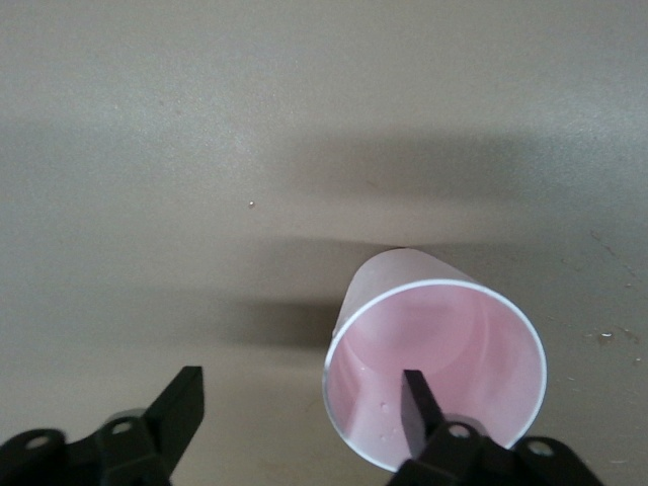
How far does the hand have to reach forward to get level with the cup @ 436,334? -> Roughly 5.3 centimeters
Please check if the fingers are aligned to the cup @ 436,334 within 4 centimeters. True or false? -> False
